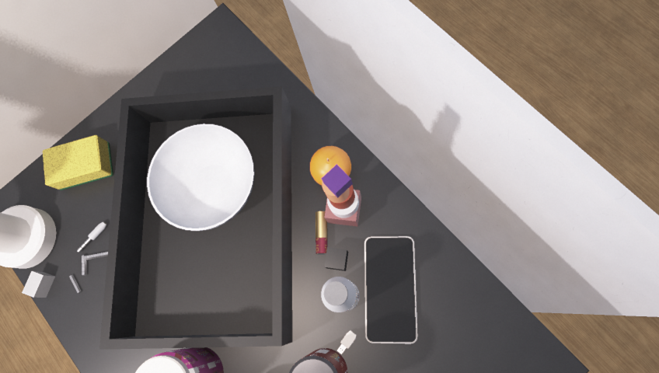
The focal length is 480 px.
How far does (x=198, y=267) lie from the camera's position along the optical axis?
75.4 cm

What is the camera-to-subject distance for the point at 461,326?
2.265 feet

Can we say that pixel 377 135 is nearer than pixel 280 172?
No

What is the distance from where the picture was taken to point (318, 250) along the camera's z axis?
0.724 metres

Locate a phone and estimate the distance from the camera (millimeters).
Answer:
[390, 290], 706 millimeters

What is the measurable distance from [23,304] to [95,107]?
861mm

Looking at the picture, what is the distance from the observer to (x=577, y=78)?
1.452m

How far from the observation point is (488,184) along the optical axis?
81.7cm

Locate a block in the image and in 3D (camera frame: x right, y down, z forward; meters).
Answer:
(336, 259), at (0.011, 0.107, 0.705)

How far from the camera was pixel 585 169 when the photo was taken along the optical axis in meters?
0.545

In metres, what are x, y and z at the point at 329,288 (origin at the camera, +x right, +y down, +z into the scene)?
(0.000, 0.129, 0.604)

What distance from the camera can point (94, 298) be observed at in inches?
30.11

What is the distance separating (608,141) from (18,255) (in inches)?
58.18

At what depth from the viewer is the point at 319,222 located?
2.406 feet

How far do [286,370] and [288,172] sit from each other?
29.7 centimetres

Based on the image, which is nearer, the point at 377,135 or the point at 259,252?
the point at 259,252

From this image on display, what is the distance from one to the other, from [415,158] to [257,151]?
1.377 feet

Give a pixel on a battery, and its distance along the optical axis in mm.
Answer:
[321,233], 729 mm

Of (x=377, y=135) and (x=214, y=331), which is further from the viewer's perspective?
(x=377, y=135)

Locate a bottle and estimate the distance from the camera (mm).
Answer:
(339, 294), 600 mm

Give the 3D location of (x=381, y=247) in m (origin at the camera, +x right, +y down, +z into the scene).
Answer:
(0.078, 0.092, 0.723)
